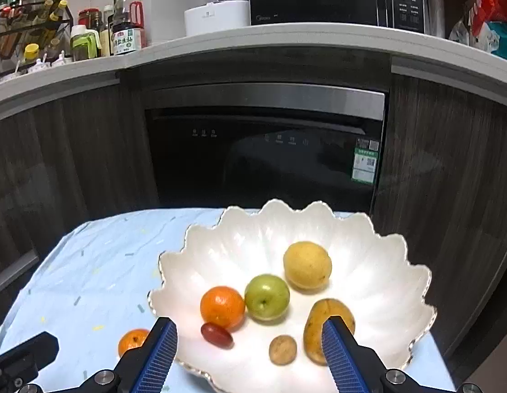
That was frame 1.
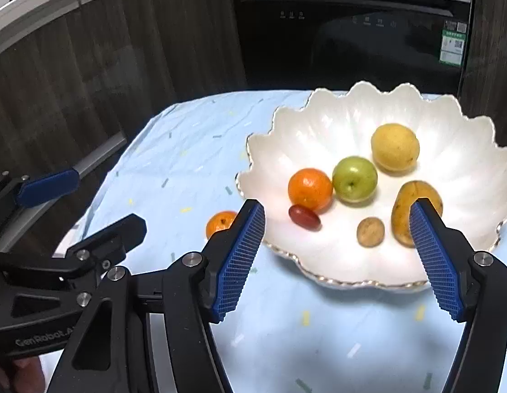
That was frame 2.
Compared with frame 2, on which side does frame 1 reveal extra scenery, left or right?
Right
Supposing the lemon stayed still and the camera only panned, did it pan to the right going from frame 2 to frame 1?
Yes
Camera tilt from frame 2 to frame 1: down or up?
Up
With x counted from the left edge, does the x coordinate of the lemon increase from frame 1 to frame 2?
Yes
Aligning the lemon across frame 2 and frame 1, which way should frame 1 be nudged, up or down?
Up
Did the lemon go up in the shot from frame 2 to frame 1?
No
